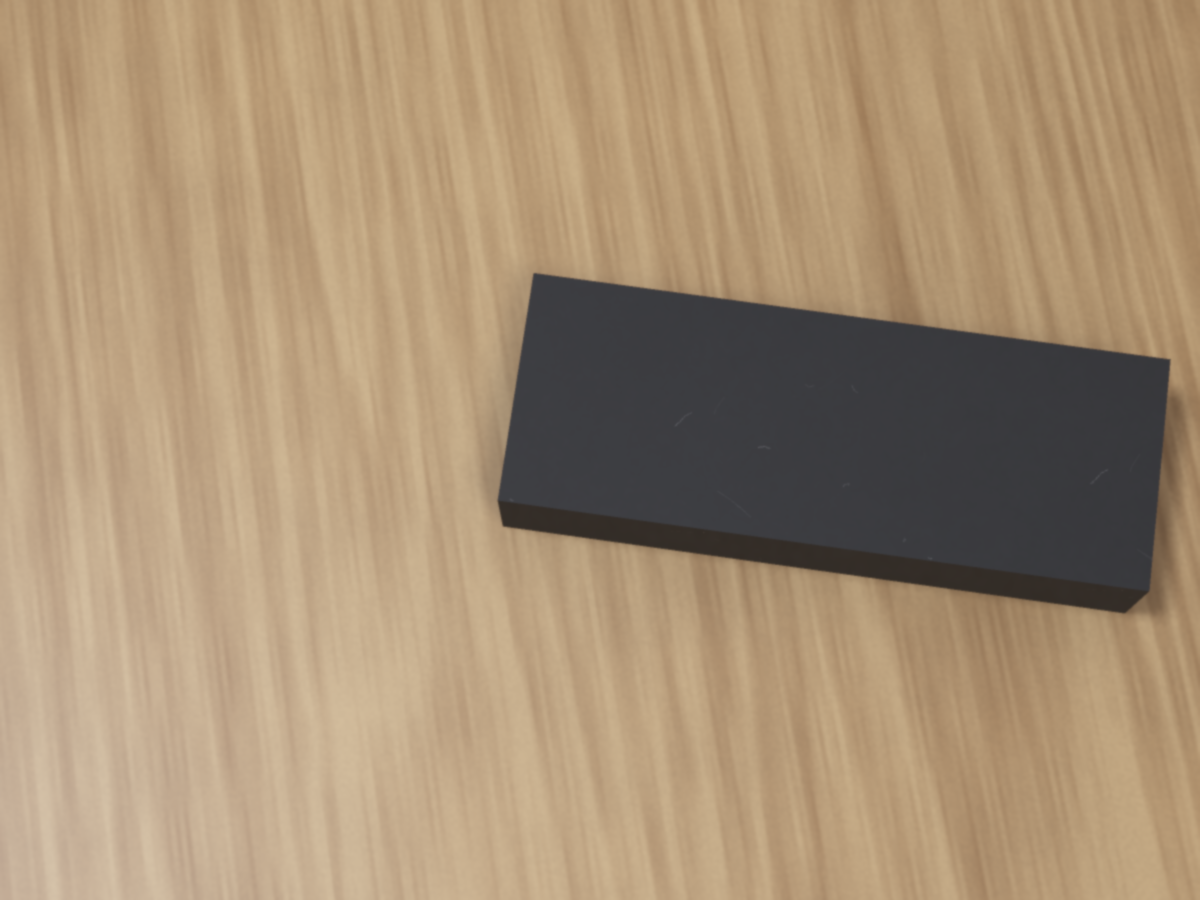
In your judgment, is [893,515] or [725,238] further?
[725,238]

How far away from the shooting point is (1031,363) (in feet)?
1.179

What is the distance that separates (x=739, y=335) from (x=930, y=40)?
6.5cm

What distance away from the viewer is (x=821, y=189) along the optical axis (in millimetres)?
385

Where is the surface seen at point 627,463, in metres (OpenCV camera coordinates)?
(0.004, 0.002, 0.356)

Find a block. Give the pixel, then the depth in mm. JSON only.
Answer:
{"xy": [836, 443], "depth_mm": 357}

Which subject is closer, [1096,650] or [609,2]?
[1096,650]

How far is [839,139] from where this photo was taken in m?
0.387

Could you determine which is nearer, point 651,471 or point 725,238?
point 651,471

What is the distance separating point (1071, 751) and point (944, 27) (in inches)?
4.52

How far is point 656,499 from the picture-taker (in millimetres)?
355

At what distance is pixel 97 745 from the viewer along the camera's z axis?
0.364m

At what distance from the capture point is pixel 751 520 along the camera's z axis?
0.354 meters

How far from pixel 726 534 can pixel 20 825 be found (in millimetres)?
111

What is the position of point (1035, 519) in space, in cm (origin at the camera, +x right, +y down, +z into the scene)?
(6.2, 1.0, 35.4)

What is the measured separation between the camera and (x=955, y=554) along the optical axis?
0.353m

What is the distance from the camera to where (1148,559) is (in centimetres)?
35.2

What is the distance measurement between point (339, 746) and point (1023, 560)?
0.102m
